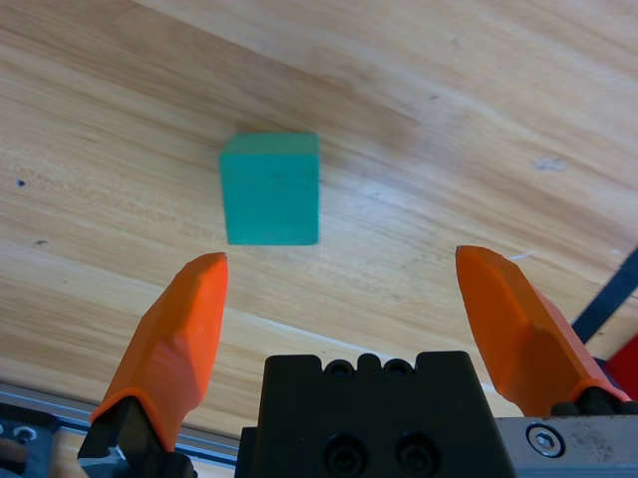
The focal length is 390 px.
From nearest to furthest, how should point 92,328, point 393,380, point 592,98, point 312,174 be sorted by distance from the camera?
point 393,380 < point 312,174 < point 592,98 < point 92,328

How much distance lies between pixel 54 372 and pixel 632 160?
36.8 centimetres

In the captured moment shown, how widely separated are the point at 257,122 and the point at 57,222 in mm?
124

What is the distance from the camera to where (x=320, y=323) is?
24.4 cm

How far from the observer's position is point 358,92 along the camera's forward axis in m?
0.182

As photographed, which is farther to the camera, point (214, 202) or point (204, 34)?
point (214, 202)

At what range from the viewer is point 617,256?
22.4 cm

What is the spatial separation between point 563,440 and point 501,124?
0.524 ft

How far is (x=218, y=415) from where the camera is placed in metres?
0.282

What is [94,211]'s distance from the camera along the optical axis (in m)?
0.208

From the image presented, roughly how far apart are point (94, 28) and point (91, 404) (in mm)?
242

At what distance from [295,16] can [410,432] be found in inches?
6.57

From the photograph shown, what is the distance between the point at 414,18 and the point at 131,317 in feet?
0.736

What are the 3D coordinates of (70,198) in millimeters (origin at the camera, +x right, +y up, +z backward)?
(-130, 23, -204)

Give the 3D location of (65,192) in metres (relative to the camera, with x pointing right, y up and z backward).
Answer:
(-0.132, 0.026, -0.203)

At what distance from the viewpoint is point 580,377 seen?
0.081 meters

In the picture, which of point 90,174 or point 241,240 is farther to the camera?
point 90,174

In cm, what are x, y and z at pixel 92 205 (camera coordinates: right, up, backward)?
(-12.0, 1.9, -20.6)

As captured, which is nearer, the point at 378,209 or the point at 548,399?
the point at 548,399

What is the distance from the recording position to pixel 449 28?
0.170 m

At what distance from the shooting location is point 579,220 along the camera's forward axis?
21.4cm

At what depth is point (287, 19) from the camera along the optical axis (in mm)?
168

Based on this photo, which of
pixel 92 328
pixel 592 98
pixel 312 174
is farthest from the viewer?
pixel 92 328
